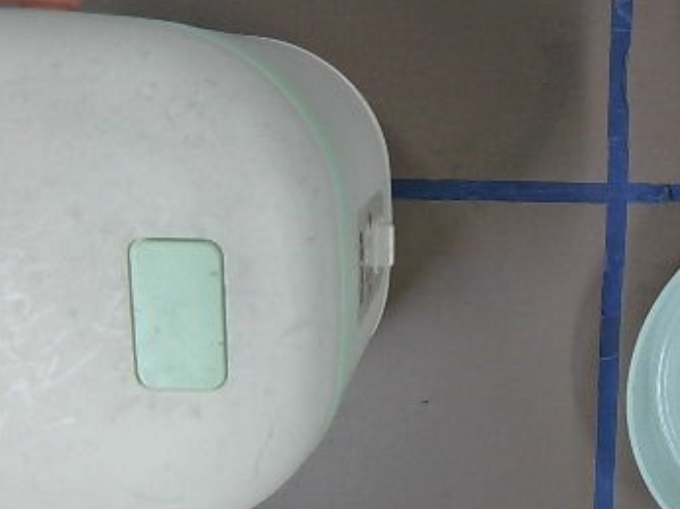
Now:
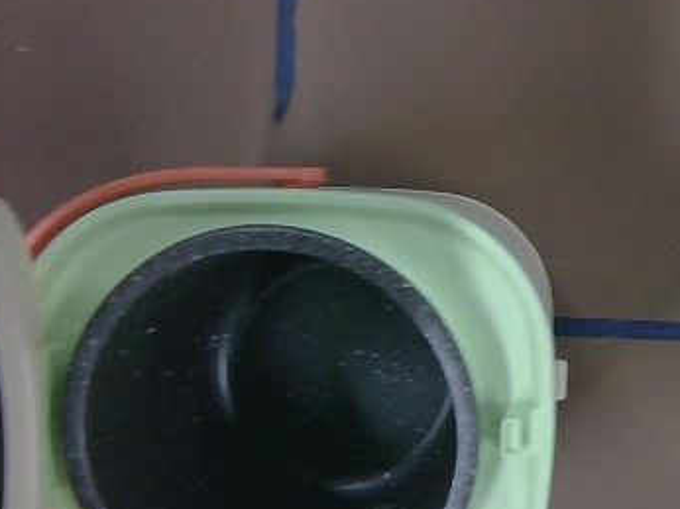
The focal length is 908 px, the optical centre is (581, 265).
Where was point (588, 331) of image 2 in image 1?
[445, 193]
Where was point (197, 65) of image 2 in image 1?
out of view
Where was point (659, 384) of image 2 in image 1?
[523, 249]
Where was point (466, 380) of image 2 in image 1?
moved
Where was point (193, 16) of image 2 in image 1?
out of view
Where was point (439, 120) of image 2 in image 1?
out of view
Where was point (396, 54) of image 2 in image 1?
out of view
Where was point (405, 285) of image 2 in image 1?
moved
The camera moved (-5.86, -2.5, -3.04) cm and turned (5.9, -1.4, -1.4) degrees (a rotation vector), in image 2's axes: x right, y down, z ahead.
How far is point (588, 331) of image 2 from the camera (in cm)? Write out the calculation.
In image 1: (445, 193)
Lens distortion: small
Corrected for the turn = (445, 193) rotated by (-5.9, 1.4, 1.4) degrees = (469, 284)
Parallax in x = 469 − 588 = -119 px
Pixels from centre = 469 − 581 = -112 px
Depth = (focal length × move right − pixels from centre × move ahead) / parallax = (908 × (-5.86) − (-112) × (-3.04)) / (-119) = (-5320.88 − 340.48) / (-119) = -5661.36 / (-119) = 47.6 cm
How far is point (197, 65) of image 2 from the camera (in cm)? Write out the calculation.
In image 1: out of view, so can't triangulate
Depth by eye ≈ 45.7 cm
